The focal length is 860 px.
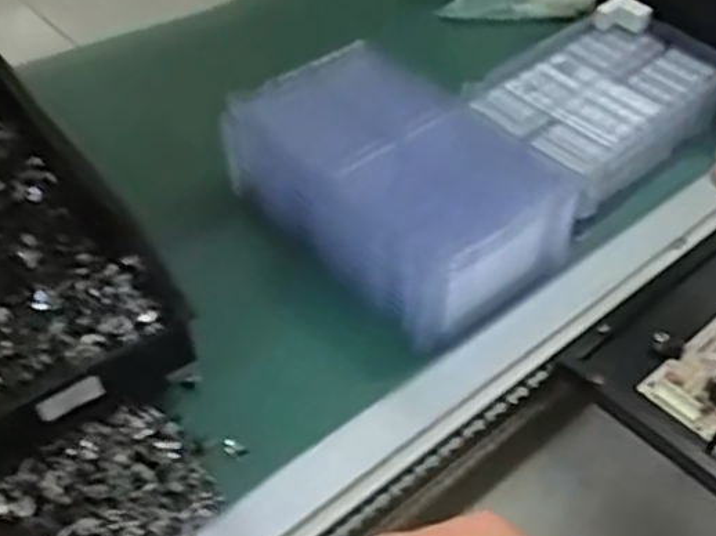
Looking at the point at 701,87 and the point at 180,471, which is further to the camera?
the point at 701,87

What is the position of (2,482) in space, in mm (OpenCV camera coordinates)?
(-177, 109, 462)

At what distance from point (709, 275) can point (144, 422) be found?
1.226 ft

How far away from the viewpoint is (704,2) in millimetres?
652

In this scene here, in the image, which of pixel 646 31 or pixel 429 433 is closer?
pixel 429 433

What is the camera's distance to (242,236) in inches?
23.92

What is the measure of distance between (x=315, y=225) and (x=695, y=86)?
12.34 inches

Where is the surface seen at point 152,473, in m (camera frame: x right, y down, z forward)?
(-0.105, 0.108, 0.466)

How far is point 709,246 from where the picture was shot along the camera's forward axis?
1.872ft

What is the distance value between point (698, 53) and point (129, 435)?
1.651 ft

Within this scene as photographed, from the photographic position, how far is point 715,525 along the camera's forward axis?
0.524 m

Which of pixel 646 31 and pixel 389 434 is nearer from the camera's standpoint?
pixel 389 434

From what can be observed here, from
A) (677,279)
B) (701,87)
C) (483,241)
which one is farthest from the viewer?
(701,87)

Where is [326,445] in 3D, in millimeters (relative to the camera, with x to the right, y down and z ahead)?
(-17, 104, 506)

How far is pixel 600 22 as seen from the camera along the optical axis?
688 mm

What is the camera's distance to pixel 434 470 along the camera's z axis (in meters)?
0.485

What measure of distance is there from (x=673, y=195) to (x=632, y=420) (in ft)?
0.728

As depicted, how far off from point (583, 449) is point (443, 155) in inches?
8.64

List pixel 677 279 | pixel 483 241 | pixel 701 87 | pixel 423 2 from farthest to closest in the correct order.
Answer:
pixel 423 2 → pixel 701 87 → pixel 677 279 → pixel 483 241

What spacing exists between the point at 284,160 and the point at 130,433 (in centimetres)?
19.3

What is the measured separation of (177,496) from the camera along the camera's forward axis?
0.464 m

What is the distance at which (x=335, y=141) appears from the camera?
56.7 cm

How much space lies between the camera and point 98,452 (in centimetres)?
46.4
